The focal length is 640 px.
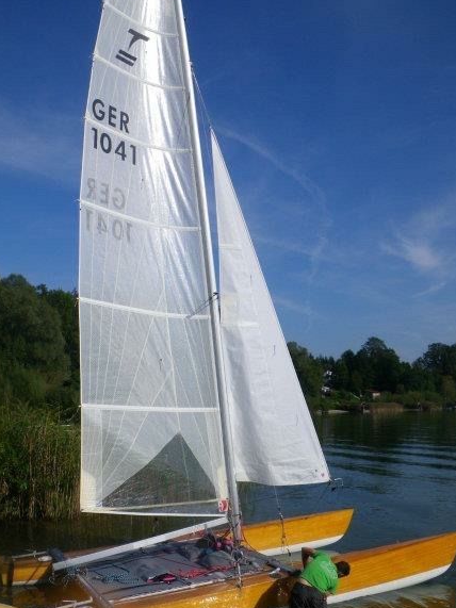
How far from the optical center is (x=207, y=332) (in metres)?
9.46

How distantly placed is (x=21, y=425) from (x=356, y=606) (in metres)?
8.95

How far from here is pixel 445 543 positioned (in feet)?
33.7

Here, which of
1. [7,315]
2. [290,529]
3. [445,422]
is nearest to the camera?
[290,529]

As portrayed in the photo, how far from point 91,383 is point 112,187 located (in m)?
2.81

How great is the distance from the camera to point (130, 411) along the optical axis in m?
9.04

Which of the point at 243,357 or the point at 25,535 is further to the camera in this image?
the point at 25,535

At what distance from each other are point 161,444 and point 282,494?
1152 centimetres

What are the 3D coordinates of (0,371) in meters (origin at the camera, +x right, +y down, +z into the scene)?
(-8.17, 2.41, 22.88)

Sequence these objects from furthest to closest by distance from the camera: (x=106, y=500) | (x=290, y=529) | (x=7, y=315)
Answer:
(x=7, y=315) → (x=290, y=529) → (x=106, y=500)

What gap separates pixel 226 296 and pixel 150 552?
411 cm

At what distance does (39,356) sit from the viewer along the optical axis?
125ft

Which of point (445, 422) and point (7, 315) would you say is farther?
point (445, 422)

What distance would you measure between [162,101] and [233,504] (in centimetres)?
611

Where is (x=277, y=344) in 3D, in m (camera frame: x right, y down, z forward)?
(0.76, 0.62, 9.88)

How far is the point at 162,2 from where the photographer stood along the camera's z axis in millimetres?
9875

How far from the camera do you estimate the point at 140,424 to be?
359 inches

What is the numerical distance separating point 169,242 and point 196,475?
343cm

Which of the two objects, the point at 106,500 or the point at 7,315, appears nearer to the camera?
the point at 106,500

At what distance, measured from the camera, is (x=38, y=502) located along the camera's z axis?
47.2 feet

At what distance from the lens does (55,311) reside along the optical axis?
4364 centimetres

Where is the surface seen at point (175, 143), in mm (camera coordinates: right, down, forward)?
(-806, -2455, 9752)

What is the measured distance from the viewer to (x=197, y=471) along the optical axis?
30.5 ft
